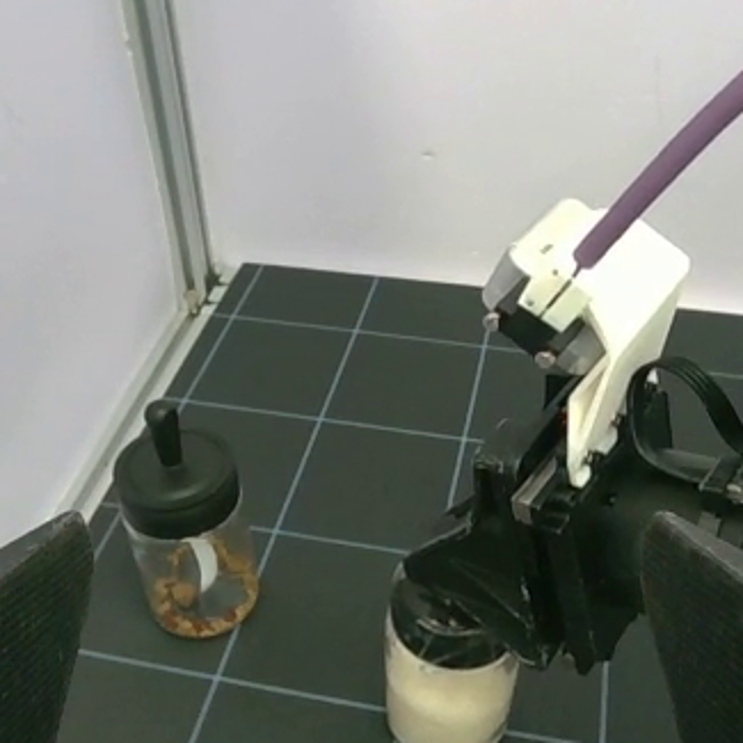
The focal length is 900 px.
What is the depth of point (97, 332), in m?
0.661
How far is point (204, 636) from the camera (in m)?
0.509
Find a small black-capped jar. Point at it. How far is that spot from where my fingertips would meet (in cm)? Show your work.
Where the fingertips would meet: at (366, 544), depth ≈ 14.9 cm
Small black-capped jar: at (179, 481), depth ≈ 44.9 cm
Forward = object depth - fingertip depth = 44.9 - 14.9 = 30.0 cm
Right of the fingertips ≈ -10.0 cm
Down from the fingertips ≈ 0.5 cm
Total distance = √(forward² + right² + down²) = √(30.0² + (-10.0)² + 0.5²) = 31.6 cm
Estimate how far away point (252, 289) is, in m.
0.768
